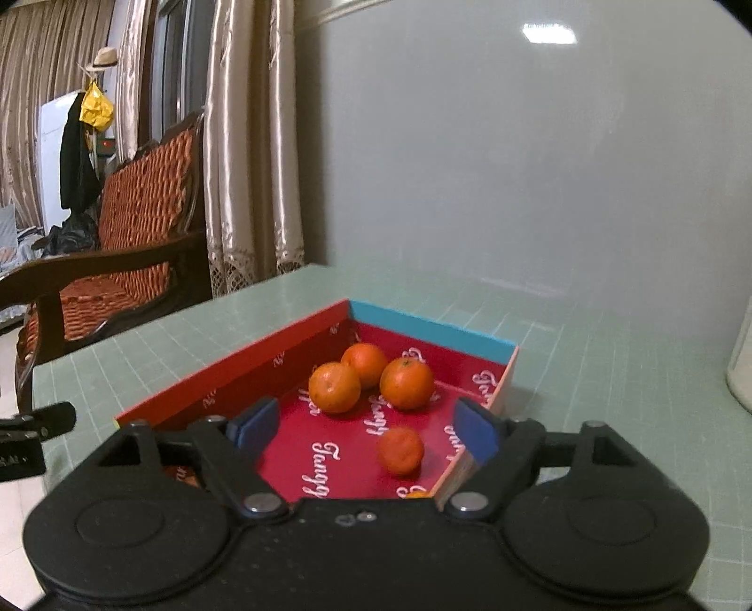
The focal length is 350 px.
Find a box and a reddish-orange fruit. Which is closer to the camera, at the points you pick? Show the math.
Box: pixel (319, 455), depth ≈ 22.4 cm
Reddish-orange fruit: pixel (366, 359), depth ≈ 27.9 cm
Comparison: 22.4 < 27.9
Answer: box
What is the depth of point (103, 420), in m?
0.235
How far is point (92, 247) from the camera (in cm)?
145.6
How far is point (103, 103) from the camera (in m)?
1.435
